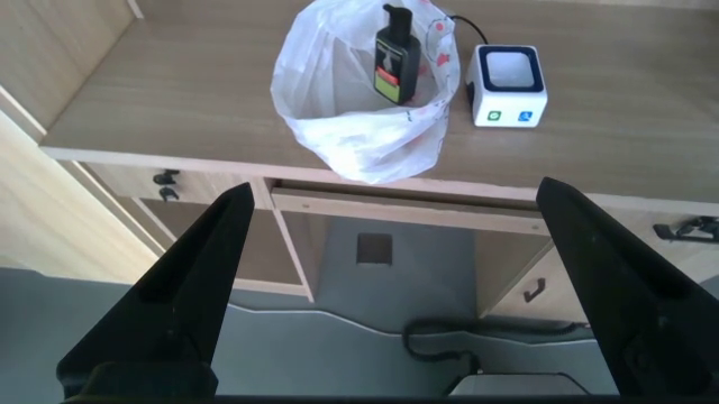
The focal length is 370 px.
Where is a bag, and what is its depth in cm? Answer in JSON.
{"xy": [360, 146], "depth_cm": 45.9}
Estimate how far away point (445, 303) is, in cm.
113.3
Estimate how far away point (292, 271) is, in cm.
103.5
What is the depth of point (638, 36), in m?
0.682
